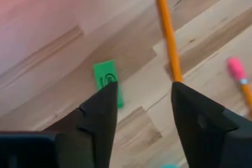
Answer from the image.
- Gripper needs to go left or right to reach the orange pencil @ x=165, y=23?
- right
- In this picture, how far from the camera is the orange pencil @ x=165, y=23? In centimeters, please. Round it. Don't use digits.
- twenty centimetres
